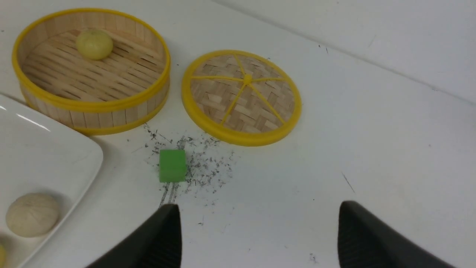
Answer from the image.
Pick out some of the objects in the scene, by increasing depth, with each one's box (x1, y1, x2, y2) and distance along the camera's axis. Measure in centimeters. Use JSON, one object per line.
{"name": "white plate", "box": [0, 95, 103, 268], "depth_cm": 45.8}
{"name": "green cube", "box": [159, 150, 187, 182], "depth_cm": 46.3}
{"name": "yellow object", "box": [12, 8, 171, 135], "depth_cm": 51.7}
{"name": "round bamboo steamer basket", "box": [12, 8, 171, 135], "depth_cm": 52.6}
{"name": "yellow object", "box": [76, 29, 113, 60], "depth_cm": 53.4}
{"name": "yellow object", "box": [181, 50, 302, 146], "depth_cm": 54.1}
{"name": "round bamboo steamer basket", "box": [182, 50, 302, 146], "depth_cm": 57.4}

